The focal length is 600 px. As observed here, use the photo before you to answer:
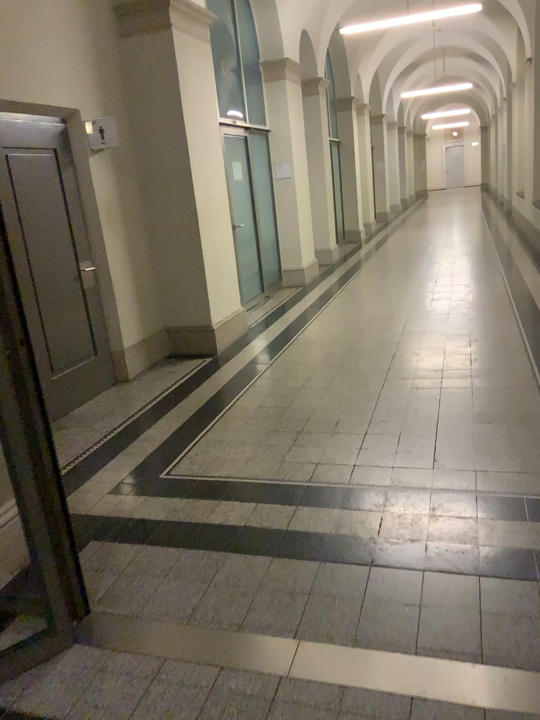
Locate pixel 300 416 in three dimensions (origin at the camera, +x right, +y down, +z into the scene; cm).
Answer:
(21, 42, 393)

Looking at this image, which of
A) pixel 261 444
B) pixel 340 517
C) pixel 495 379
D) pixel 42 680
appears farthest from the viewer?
pixel 495 379

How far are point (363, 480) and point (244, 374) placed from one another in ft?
6.70

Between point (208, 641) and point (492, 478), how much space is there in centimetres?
158

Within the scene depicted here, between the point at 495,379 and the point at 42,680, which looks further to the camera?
the point at 495,379

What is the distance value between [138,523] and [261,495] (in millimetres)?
613

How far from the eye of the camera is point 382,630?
6.58ft

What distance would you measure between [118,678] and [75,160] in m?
3.66

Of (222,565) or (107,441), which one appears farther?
(107,441)

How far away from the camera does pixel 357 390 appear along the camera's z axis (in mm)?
4234

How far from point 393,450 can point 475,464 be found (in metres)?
0.44

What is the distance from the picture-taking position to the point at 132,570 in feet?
8.11

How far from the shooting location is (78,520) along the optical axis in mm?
2889

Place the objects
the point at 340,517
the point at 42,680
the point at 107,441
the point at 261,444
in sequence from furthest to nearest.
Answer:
the point at 107,441 > the point at 261,444 > the point at 340,517 > the point at 42,680

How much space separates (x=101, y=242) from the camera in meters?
4.79

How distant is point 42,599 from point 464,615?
4.97 ft

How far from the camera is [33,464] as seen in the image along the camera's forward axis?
1974 millimetres

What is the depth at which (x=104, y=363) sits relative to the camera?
4934 millimetres

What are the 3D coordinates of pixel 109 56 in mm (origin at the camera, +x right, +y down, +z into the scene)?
(-1310, -2437, 4938)

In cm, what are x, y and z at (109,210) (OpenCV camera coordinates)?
(-130, -115, 490)

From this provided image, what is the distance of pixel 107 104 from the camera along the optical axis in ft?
16.0

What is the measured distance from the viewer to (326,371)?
4719mm

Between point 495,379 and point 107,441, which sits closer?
point 107,441
